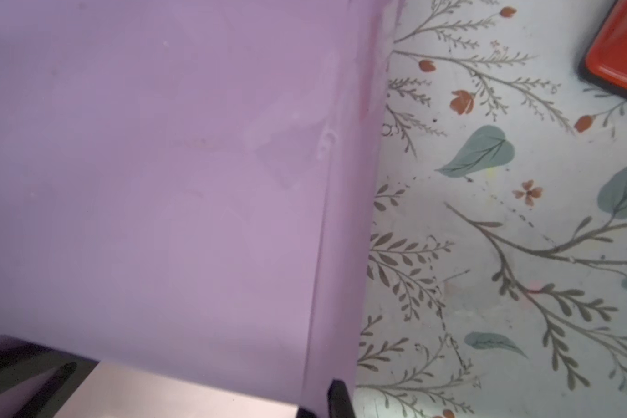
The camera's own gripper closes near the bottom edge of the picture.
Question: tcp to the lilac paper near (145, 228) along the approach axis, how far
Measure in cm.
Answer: 1.1 centimeters

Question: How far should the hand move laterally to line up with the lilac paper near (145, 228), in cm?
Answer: left by 4.7 centimeters

